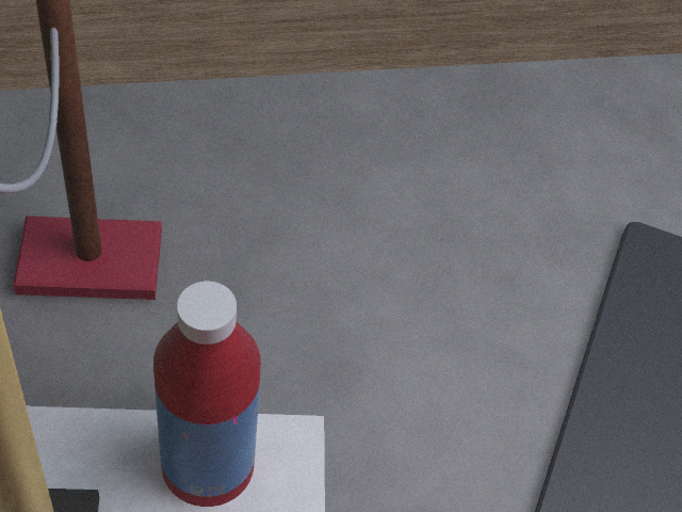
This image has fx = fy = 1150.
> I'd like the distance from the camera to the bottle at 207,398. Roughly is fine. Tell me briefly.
Along the camera's viewing axis, the bottle at 207,398 is 0.60 metres out.
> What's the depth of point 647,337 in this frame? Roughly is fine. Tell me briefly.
Looking through the camera, point 647,337 is about 0.80 metres away.
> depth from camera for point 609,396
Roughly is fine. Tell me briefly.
Point 609,396 has a depth from the camera of 0.77 metres.
